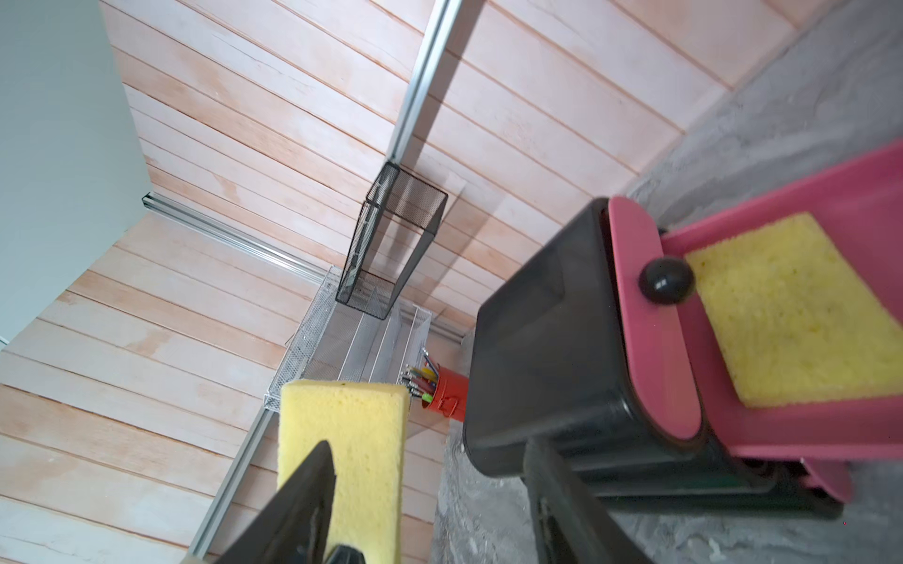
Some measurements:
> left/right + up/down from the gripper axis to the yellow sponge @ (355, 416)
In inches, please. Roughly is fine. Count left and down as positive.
2, 2
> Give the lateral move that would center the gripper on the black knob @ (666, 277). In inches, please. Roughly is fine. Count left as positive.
-6
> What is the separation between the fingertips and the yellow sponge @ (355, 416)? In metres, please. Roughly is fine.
0.09
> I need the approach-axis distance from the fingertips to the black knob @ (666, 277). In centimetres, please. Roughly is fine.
12
